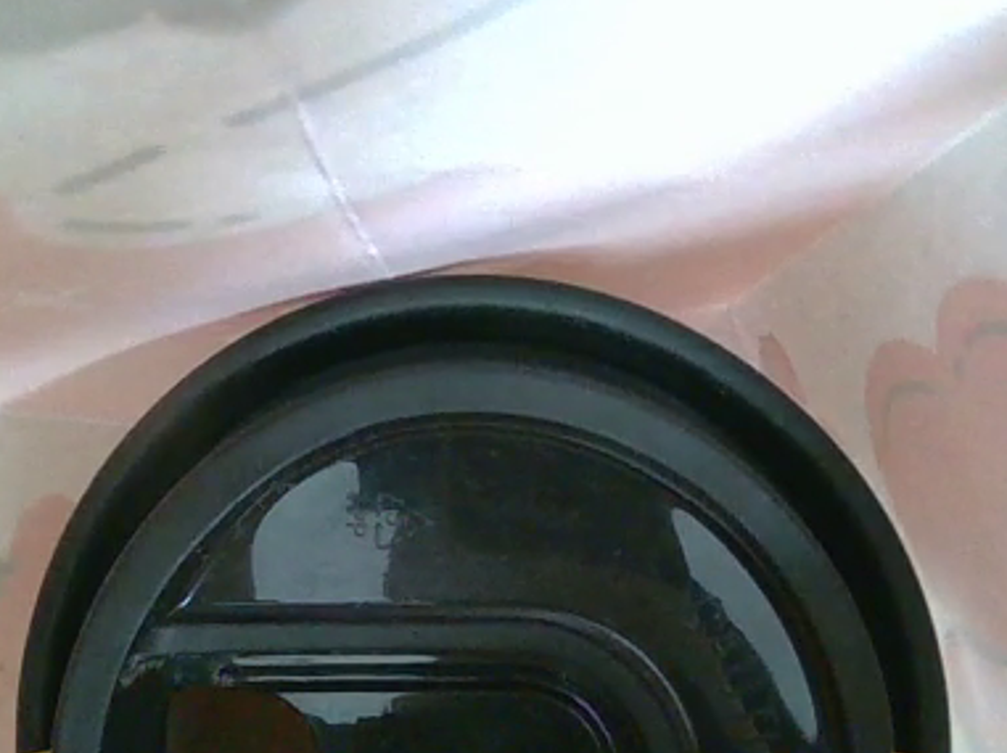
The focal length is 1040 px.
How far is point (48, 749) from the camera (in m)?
0.09
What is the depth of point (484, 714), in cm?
8.4
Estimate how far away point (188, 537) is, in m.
0.08
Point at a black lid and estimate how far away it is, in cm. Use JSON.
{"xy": [482, 653], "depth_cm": 8.3}
